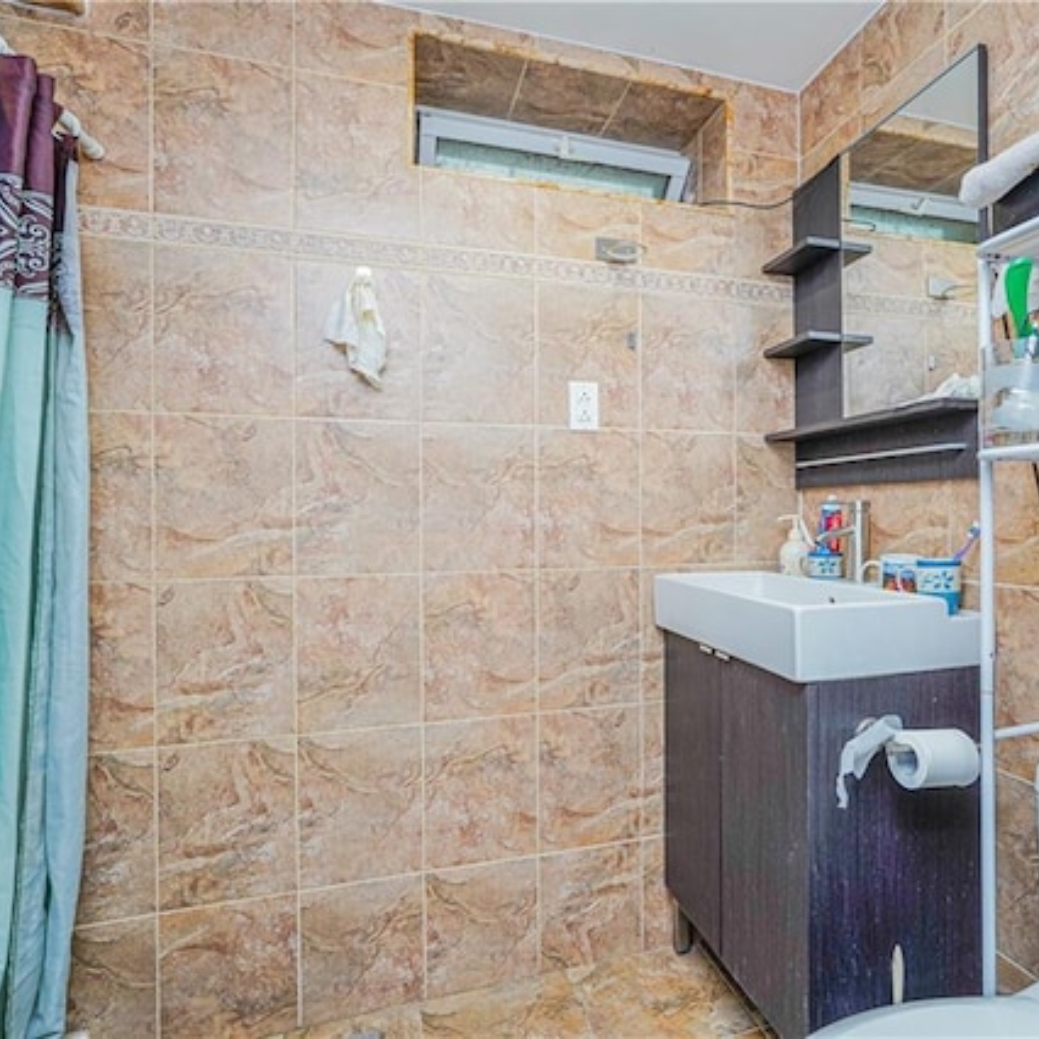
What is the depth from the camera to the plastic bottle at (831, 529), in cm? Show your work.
Edges: (835, 497), (827, 552)
Actual span parallel to the image plane ~ 14.1 cm
Apparent span = sqrt((835 - 827)**2 + (552 - 497)**2) = 56 px
Focal length ~ 720 px
Distance = focal length * actual span / apparent span = 720 * 14.1 / 56 = 181.3 cm
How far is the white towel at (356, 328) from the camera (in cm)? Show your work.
Edges: (354, 269), (380, 387)
Actual span parallel to the image plane ~ 27.0 cm
Apparent span = sqrt((380 - 354)**2 + (387 - 269)**2) = 121 px
Distance = focal length * actual span / apparent span = 720 * 27.0 / 121 = 160.7 cm
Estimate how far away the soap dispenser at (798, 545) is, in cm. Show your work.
Edges: (799, 516), (793, 576)
Actual span parallel to the image plane ~ 15.8 cm
Apparent span = sqrt((799 - 793)**2 + (576 - 516)**2) = 60 px
Distance = focal length * actual span / apparent span = 720 * 15.8 / 60 = 189.6 cm
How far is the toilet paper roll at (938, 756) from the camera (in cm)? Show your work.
Edges: (886, 761), (980, 756)
Actual span parallel to the image plane ~ 14.6 cm
Apparent span = sqrt((980 - 886)**2 + (761 - 756)**2) = 94 px
Distance = focal length * actual span / apparent span = 720 * 14.6 / 94 = 111.8 cm
